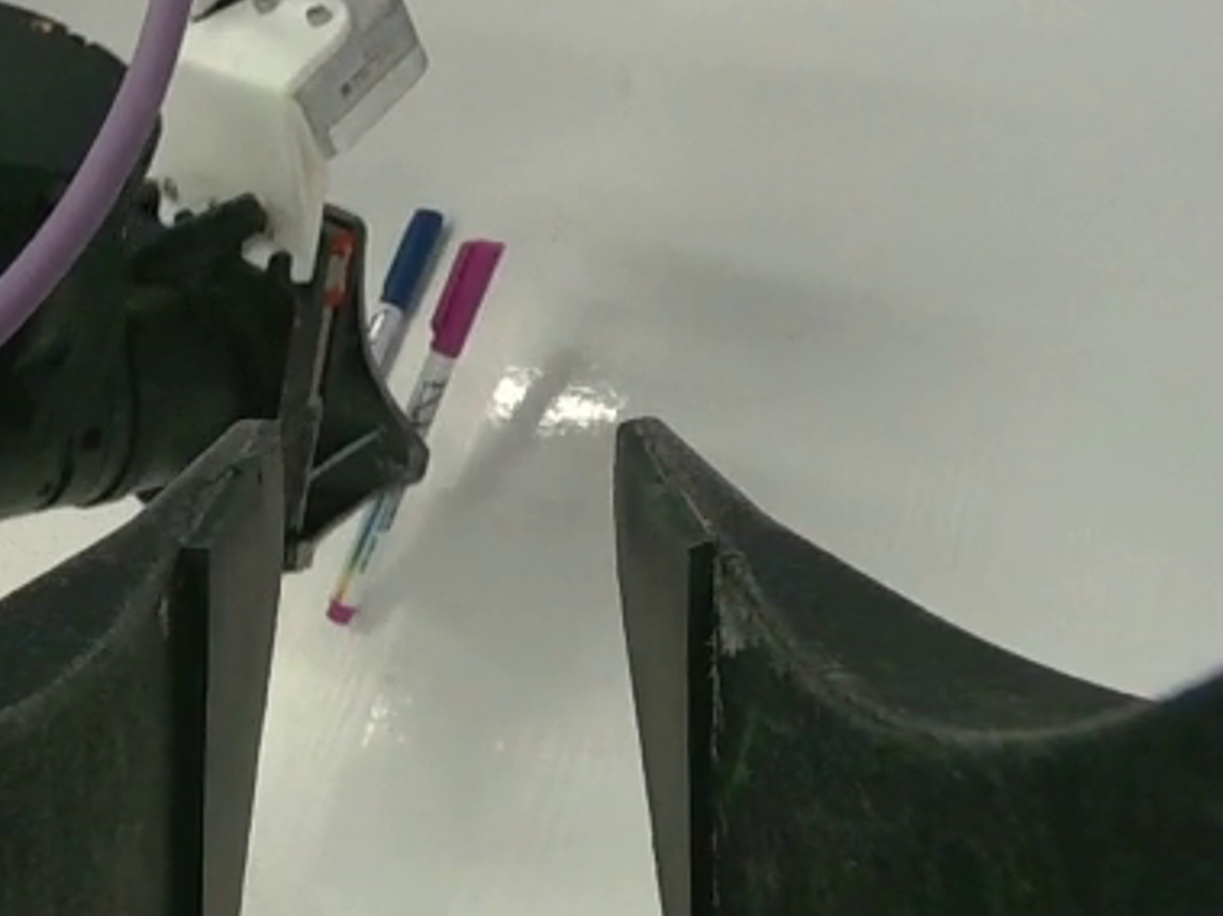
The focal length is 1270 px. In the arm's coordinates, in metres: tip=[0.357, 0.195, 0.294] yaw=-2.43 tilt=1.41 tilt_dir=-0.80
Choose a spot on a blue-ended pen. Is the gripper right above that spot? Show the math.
Blue-ended pen: pixel (417, 253)
Where the gripper would land: (766, 782)
Gap right in the image ~ -0.108 m
Gap up in the image ~ 0.198 m
Image right, in the arm's axes = (cos(yaw), sin(yaw)) = (cos(-2.43), sin(-2.43)) = (-0.757, -0.653)
Image up, in the arm's axes = (-sin(yaw), cos(yaw)) = (0.653, -0.757)
Move = gap right * image right + gap up * image up = -0.108 * (-0.757, -0.653) + 0.198 * (0.653, -0.757) = (0.211, -0.079) m
Goal = tip + move = (0.357, 0.195) + (0.211, -0.079) = (0.568, 0.116) m
Length of the move = sqrt(0.211**2 + (-0.079)**2) = 0.225 m
Lined up (within 0.02 m)? 0.225 >= 0.02, so no
